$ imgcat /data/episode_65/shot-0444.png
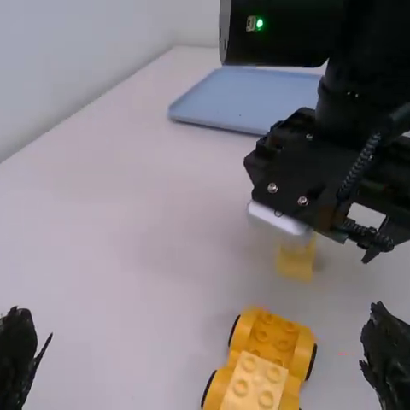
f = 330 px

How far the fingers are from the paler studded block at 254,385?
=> 13.8 centimetres.
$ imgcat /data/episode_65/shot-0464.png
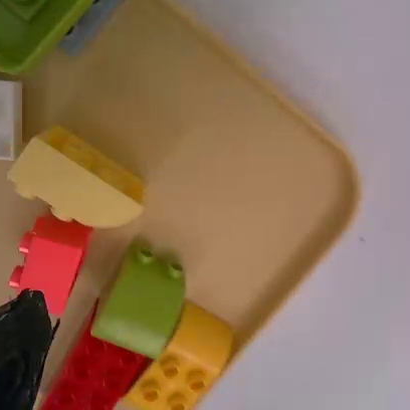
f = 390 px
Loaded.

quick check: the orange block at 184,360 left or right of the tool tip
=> Looks like left.
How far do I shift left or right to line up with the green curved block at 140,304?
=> Maybe 4.5 centimetres left.
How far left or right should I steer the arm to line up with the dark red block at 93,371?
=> Best guess: 7.0 centimetres left.
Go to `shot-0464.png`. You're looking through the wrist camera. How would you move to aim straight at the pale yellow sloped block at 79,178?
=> Approximately 6.3 centimetres left and 0.3 centimetres up.
